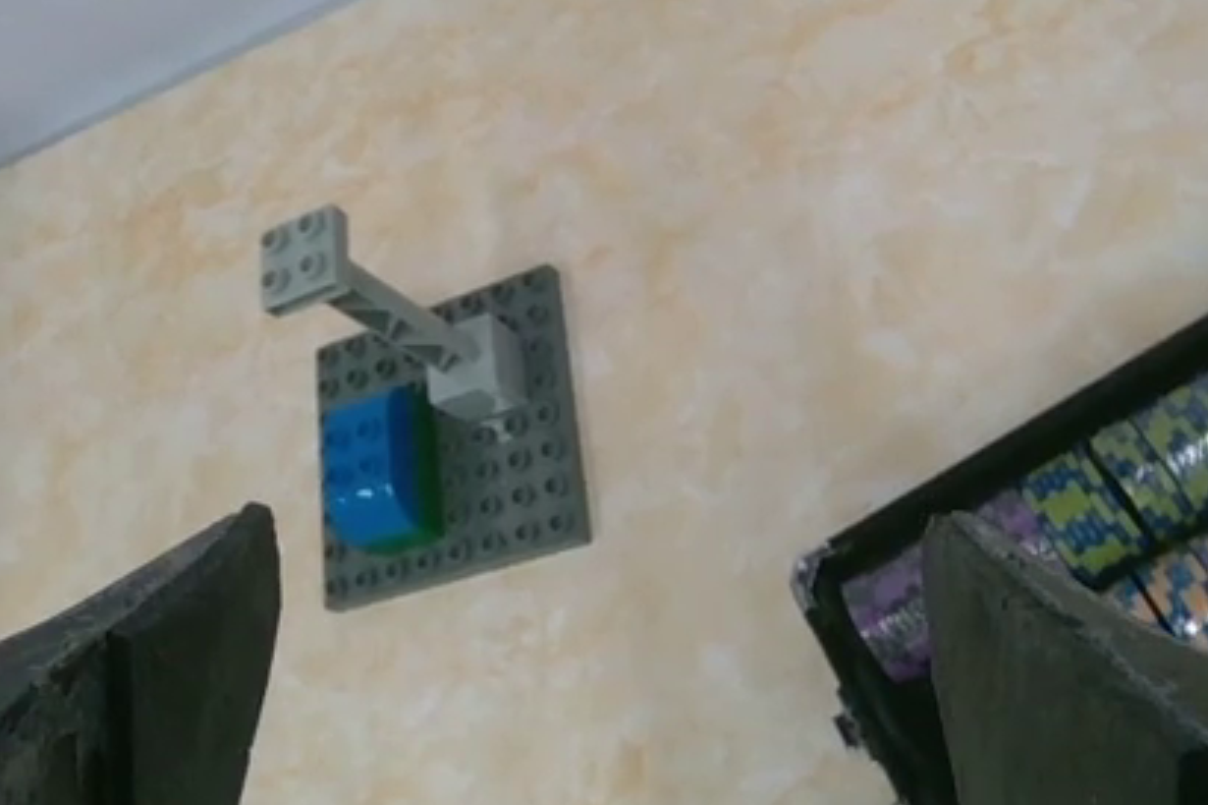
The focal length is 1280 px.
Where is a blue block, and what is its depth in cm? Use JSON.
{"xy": [375, 431], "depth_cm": 52.4}
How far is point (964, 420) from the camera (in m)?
0.47
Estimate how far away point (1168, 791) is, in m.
0.08
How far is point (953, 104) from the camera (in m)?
0.52
